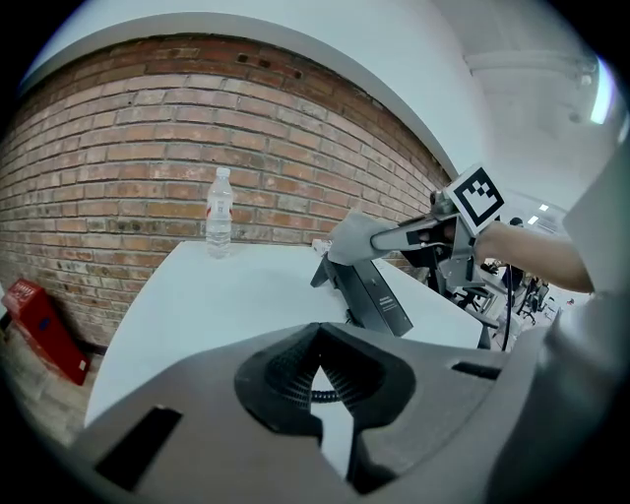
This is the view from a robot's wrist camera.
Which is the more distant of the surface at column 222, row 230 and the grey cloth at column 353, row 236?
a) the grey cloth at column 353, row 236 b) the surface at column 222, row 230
b) the surface at column 222, row 230

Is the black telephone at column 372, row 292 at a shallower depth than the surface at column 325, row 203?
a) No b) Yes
b) Yes

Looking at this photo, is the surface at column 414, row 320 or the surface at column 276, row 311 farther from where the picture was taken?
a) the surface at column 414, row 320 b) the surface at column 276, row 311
a) the surface at column 414, row 320

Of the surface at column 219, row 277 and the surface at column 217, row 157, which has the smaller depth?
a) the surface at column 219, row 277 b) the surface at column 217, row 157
a) the surface at column 219, row 277

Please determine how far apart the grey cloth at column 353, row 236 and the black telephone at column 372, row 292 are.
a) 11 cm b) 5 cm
a) 11 cm

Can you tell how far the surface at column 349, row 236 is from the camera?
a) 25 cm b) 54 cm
a) 25 cm

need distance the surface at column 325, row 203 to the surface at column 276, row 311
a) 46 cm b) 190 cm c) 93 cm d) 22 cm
a) 46 cm

